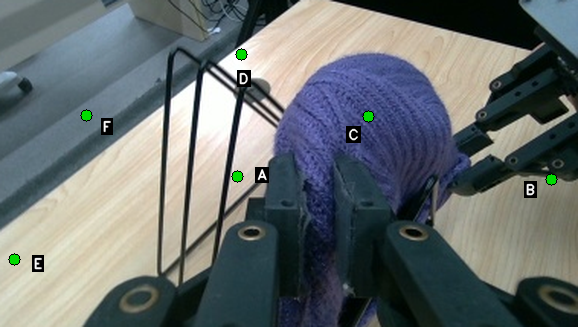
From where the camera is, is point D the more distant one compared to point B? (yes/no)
Yes.
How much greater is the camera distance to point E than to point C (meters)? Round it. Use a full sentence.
Point E is farther from the camera than point C by 0.19 metres.
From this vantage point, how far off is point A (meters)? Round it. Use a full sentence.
The distance from the camera to point A is 0.35 metres.
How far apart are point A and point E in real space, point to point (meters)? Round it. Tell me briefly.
Straight-line distance, point A to point E: 0.23 metres.
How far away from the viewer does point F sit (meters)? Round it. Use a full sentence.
The depth of point F is 1.31 metres.
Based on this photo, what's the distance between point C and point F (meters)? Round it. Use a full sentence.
distance from point C to point F is roughly 1.47 metres
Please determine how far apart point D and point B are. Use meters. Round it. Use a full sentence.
In the real scene, point D and point B are separated by 0.40 metres, point to point.
